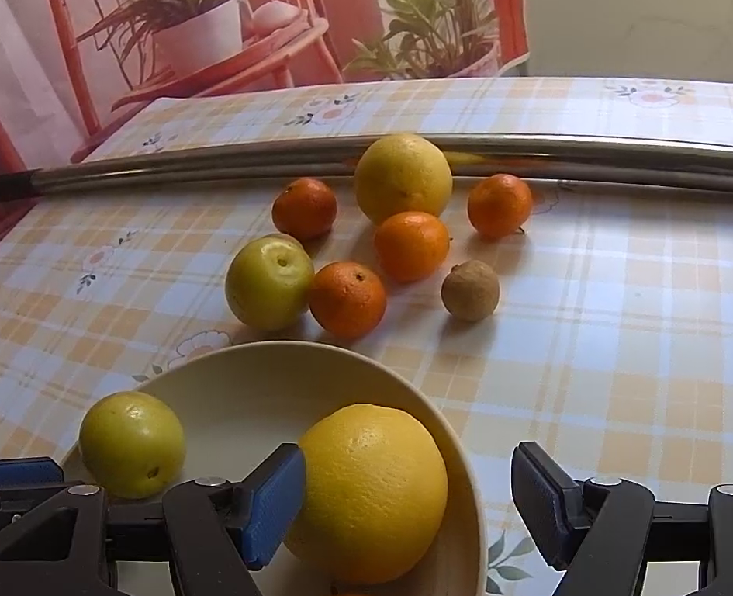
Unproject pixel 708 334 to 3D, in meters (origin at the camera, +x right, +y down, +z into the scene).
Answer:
(0.153, 0.015, 0.227)

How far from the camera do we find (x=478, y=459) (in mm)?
220

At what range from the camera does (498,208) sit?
0.971 feet

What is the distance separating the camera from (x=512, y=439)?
222 millimetres

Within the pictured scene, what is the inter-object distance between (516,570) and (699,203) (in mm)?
231

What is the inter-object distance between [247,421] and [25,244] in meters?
0.377

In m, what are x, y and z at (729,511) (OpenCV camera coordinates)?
(0.054, 0.032, 0.071)

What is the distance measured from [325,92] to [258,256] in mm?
312

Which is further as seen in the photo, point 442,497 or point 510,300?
point 510,300

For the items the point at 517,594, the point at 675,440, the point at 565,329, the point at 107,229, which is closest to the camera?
the point at 517,594

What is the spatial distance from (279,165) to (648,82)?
30.5cm

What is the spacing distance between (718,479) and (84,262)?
1.444ft

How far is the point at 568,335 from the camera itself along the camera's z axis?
0.826 feet

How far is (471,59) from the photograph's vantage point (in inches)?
43.49

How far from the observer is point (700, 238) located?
27.1 centimetres

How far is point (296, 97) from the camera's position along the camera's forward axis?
0.548m

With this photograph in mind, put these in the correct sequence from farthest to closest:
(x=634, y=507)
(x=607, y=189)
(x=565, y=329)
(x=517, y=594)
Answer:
(x=607, y=189) → (x=565, y=329) → (x=517, y=594) → (x=634, y=507)

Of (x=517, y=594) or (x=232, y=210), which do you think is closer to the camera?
(x=517, y=594)

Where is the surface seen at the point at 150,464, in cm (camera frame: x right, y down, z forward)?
(-8.9, 6.7, 21.9)

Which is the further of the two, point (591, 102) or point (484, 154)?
point (591, 102)

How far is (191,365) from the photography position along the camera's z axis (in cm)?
26.2

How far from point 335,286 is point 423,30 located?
0.906 metres

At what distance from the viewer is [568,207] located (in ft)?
1.038
